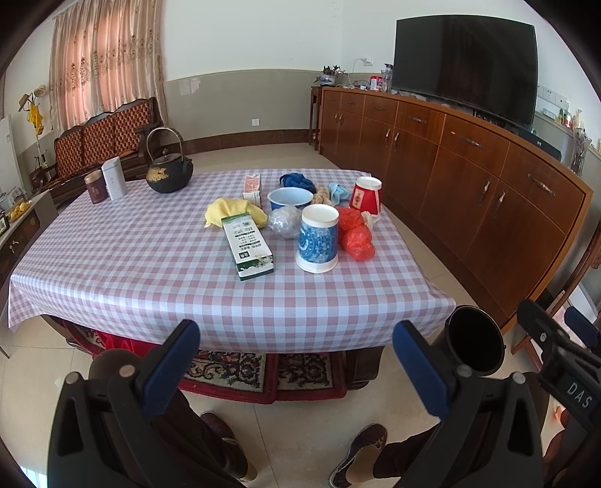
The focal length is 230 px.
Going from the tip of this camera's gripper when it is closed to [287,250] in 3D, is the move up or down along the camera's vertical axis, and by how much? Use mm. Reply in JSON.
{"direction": "up", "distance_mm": 43}

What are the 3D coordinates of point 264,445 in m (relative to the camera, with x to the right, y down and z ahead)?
(-0.081, 0.525, 0.471)

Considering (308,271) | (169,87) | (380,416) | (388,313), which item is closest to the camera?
(388,313)

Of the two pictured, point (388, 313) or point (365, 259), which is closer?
point (388, 313)

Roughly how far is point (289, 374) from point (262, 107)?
8.988 feet

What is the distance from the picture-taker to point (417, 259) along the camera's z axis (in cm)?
107.0

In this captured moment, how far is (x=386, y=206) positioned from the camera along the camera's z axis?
145.3 cm

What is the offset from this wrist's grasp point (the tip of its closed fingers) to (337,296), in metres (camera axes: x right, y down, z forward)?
(0.062, 0.023, 0.183)

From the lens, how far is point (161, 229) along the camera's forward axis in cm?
43.9

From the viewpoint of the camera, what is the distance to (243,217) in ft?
1.298

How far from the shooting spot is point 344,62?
1959 millimetres

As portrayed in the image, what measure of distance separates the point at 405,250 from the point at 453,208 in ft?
2.628

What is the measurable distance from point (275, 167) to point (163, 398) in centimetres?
211.2

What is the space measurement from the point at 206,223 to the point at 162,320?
0.226m

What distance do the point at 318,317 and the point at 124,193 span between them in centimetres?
72.3

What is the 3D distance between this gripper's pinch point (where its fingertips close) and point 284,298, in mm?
183

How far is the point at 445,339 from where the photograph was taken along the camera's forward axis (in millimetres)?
476

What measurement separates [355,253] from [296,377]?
0.395 m

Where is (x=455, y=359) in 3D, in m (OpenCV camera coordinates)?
(0.404, 0.259, 0.426)

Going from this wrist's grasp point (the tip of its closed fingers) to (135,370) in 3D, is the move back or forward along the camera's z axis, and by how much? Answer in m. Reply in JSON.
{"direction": "back", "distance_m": 0.069}

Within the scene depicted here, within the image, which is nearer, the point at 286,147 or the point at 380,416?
the point at 380,416

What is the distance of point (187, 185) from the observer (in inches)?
24.23

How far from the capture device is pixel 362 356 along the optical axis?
1.614ft

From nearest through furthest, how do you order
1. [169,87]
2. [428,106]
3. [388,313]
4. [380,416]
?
[388,313] < [380,416] < [428,106] < [169,87]

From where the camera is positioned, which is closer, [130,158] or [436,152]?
[436,152]

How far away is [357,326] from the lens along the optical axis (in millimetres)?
314

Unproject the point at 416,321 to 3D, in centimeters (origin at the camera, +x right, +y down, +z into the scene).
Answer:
(19.8, 10.6, 32.0)
